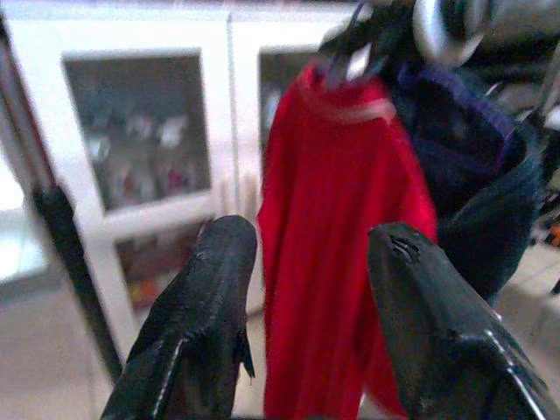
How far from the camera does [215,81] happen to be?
685mm

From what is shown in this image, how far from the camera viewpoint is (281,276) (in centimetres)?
51.4

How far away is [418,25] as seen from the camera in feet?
0.85

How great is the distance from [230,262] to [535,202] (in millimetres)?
329

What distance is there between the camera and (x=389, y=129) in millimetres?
296

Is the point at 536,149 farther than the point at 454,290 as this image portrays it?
Yes

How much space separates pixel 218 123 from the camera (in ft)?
2.39

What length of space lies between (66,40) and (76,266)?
0.40 meters

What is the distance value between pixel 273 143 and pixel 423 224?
27.6cm

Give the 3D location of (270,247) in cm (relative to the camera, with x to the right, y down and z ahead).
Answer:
(-2.0, 5.5, 54.3)

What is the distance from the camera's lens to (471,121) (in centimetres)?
32.3

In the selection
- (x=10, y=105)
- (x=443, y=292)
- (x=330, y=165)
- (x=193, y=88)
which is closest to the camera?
(x=443, y=292)

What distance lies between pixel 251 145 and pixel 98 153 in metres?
0.31

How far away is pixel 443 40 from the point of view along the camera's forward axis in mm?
262

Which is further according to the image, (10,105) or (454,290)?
(10,105)

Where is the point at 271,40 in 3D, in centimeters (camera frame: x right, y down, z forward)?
(-2.4, -34.0, 69.8)

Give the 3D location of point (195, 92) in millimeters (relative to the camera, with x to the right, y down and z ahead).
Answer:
(-173, -234, 691)

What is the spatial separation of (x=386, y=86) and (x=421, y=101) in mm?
38

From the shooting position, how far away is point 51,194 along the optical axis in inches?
11.53

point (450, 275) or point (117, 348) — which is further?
point (117, 348)

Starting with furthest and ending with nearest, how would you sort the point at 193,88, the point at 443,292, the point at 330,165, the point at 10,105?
the point at 193,88
the point at 330,165
the point at 10,105
the point at 443,292

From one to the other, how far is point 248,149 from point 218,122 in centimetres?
9.5

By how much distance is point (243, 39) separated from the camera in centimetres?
67.0
